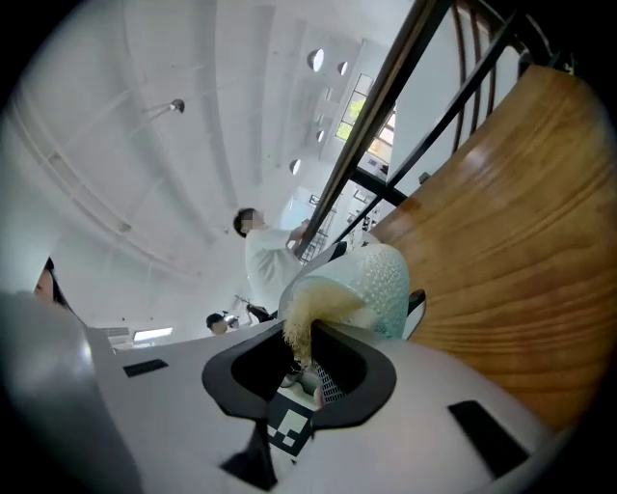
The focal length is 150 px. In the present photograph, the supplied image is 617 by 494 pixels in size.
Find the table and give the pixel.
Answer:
(501, 242)

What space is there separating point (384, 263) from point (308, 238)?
38.94 inches

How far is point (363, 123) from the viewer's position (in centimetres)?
36.5

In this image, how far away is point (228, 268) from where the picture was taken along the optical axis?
12.028ft

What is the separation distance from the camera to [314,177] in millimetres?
5103

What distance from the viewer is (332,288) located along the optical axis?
97 millimetres

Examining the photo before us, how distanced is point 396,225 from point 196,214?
3.79 m

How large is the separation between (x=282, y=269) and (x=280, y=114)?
472.6 cm

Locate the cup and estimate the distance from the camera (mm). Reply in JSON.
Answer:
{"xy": [380, 280], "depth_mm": 101}

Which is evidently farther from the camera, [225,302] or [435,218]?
[225,302]

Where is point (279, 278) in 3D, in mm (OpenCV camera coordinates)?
(-179, 212, 975)

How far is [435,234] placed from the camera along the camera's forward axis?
0.936 ft

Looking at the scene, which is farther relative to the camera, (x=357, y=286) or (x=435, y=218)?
(x=435, y=218)

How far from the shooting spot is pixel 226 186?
11.251 feet

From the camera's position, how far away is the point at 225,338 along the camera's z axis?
0.07 metres

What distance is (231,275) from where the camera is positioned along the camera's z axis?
3675 mm

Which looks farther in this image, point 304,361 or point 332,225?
point 332,225

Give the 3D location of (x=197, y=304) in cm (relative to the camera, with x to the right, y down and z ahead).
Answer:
(-309.3, 163.2, 345.2)

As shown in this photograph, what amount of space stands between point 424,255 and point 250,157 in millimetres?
4569

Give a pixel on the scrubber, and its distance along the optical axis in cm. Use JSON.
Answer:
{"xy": [301, 322], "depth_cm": 9.0}
